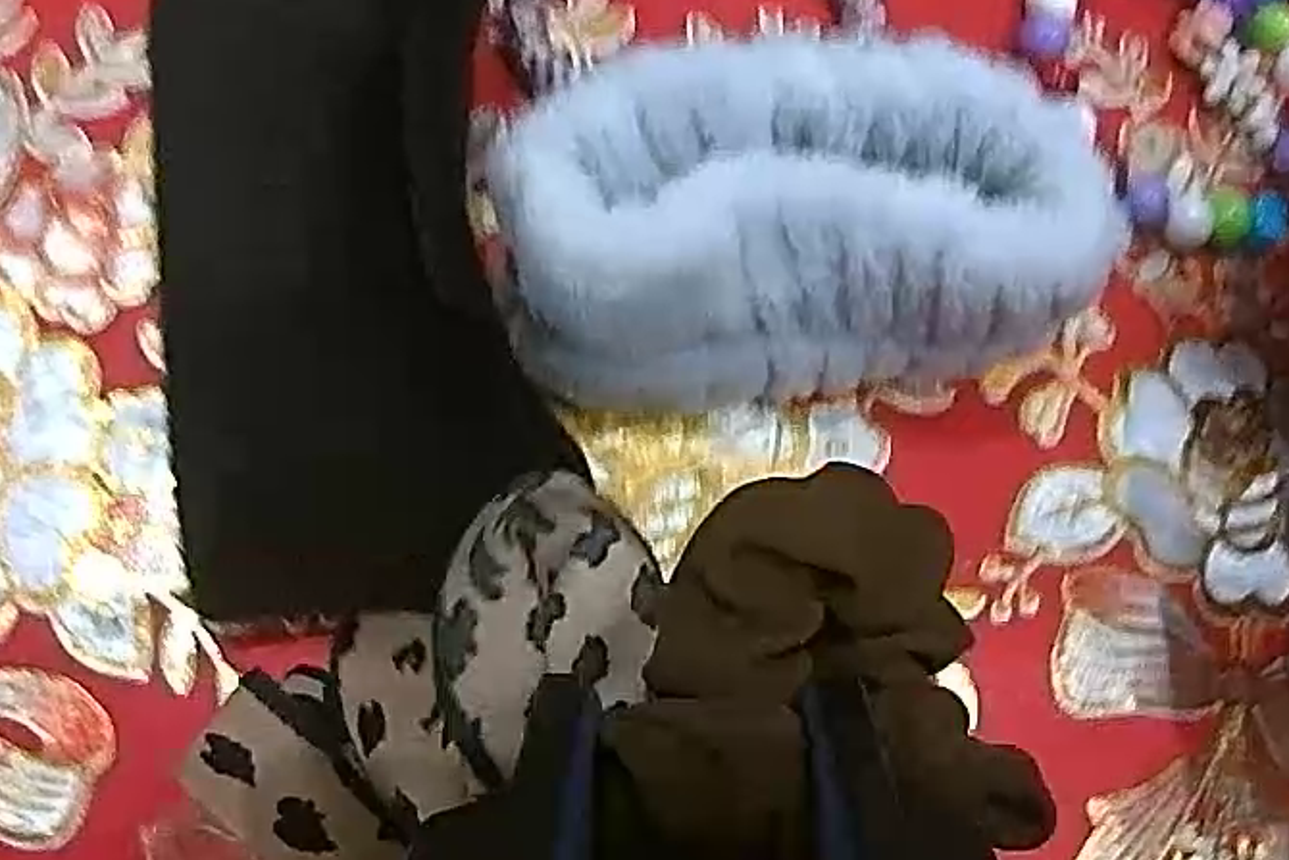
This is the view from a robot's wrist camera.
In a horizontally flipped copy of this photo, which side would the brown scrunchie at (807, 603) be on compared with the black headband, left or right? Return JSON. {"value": "left"}
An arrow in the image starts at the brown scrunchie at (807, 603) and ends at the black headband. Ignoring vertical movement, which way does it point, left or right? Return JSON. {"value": "left"}
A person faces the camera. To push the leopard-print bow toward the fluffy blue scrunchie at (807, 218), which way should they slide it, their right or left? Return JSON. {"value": "left"}
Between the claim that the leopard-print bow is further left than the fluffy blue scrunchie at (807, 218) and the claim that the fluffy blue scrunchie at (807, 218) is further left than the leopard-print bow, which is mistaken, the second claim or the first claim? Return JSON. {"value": "the second claim"}
